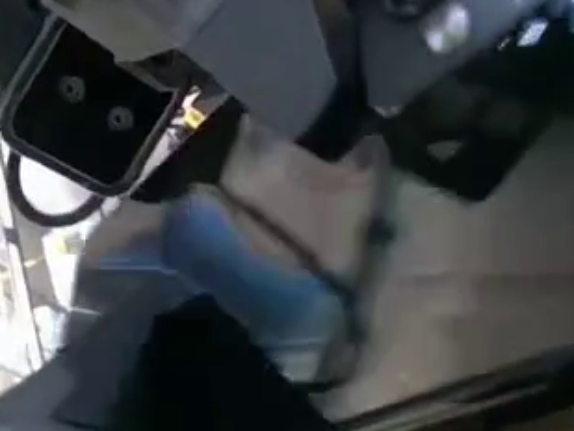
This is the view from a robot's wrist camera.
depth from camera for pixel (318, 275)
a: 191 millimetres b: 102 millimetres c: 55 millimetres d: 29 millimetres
b
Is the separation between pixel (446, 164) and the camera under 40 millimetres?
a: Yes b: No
b
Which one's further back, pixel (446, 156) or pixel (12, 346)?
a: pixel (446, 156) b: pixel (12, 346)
b
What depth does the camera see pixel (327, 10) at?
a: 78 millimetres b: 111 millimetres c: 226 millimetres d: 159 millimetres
b
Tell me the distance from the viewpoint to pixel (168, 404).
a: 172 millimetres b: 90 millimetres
b
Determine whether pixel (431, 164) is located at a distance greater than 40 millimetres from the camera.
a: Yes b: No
a
